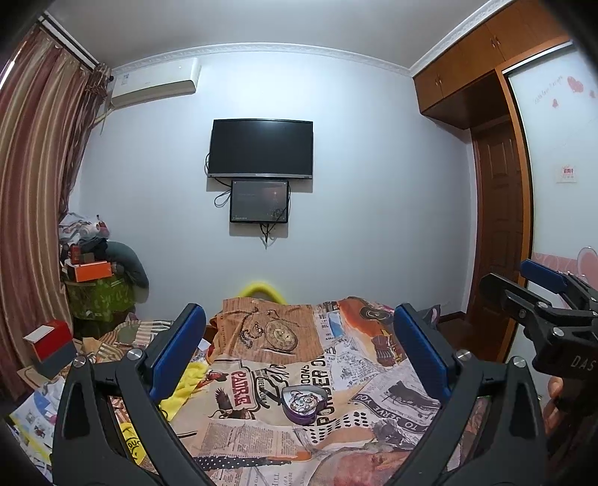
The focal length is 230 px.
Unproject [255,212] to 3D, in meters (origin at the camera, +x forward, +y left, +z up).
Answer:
(1.521, 0.293, 0.188)

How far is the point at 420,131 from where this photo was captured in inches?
68.58

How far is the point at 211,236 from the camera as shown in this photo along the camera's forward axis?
1.559 meters

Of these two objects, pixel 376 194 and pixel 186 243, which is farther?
pixel 376 194

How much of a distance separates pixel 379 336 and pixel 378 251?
107.0 centimetres

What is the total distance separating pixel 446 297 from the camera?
193.1 centimetres

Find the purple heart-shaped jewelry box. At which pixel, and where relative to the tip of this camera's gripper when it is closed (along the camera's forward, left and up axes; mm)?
(304, 404), offset (265, -10, -310)

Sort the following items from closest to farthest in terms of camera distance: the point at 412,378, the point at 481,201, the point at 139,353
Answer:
1. the point at 139,353
2. the point at 412,378
3. the point at 481,201

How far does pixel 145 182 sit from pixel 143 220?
299 millimetres

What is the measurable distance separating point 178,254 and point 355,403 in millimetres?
1547

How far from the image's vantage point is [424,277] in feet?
6.086

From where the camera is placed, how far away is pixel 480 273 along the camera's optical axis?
1.741 m

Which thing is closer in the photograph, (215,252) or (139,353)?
(139,353)

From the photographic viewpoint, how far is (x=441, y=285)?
6.236 ft

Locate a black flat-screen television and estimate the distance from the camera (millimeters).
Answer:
(261, 148), 1493 millimeters

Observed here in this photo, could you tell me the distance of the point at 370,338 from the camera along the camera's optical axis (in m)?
0.774

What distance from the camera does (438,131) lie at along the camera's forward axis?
177.4cm

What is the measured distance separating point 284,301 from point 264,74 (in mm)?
1824

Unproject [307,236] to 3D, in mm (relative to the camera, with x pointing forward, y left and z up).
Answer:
(1662, -57, 30)
